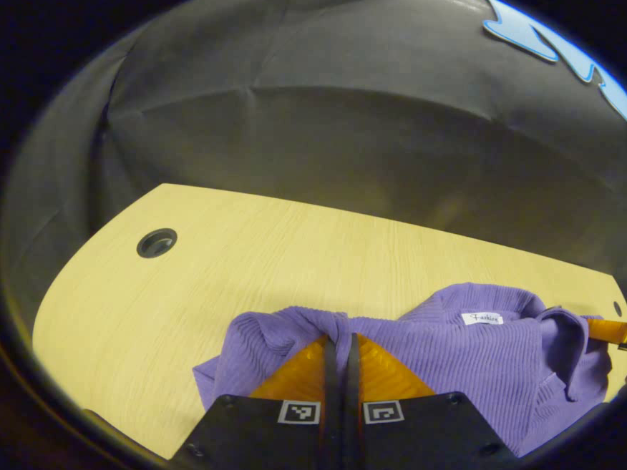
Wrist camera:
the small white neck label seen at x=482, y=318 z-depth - 6 inches
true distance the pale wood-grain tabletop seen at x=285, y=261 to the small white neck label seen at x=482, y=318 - 8 inches
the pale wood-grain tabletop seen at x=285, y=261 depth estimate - 9 inches
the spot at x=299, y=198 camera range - 13 inches
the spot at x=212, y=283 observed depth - 7 inches
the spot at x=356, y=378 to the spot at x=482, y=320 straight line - 6 inches
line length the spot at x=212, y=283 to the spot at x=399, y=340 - 6 inches
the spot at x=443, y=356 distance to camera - 4 inches
